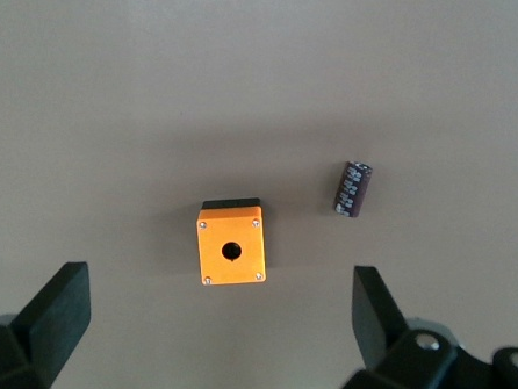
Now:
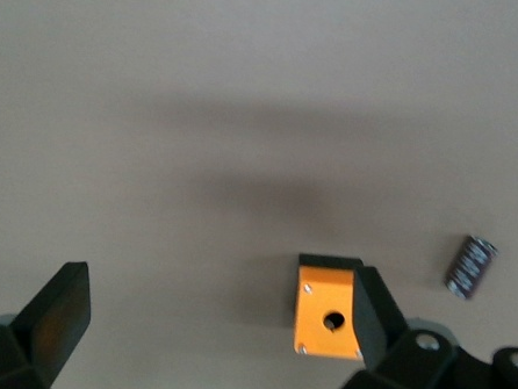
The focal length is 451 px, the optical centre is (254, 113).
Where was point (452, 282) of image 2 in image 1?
[338, 205]
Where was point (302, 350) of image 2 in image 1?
[208, 281]
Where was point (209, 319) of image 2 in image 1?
[135, 276]
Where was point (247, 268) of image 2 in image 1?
[160, 223]
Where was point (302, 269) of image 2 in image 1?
[202, 212]
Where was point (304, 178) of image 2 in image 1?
[195, 133]
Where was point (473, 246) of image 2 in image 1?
[351, 170]
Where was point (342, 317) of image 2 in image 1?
[238, 247]
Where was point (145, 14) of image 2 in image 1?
[29, 7]
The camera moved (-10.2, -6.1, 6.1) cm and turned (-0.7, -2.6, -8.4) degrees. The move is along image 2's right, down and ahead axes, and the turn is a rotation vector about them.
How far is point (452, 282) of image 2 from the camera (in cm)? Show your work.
Match in image 1: (338, 205)
Lens distortion: small
Corrected for the turn = (338, 205) rotated by (0.7, 2.6, 8.4) degrees = (345, 213)
Parallax in x = 345 - 452 = -107 px
Pixels from centre = 345 - 254 = 91 px
Depth = (focal length * move right - pixels from centre * move ahead) / parallax = (451 * (-10.2) - 91 * 6.1) / (-107) = (-4600.2 - 555.1) / (-107) = -5155.3 / (-107) = 48.2 cm
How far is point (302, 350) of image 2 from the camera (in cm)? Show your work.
Match in image 1: (208, 281)
Lens distortion: small
Corrected for the turn = (208, 281) rotated by (0.7, 2.6, 8.4) degrees = (205, 267)
Parallax in x = 205 - 302 = -97 px
Pixels from centre = 205 - 254 = -49 px
Depth = (focal length * move right - pixels from centre * move ahead) / parallax = (451 * (-10.2) - (-49) * 6.1) / (-97) = (-4600.2 - (-298.9)) / (-97) = -4301.3 / (-97) = 44.3 cm
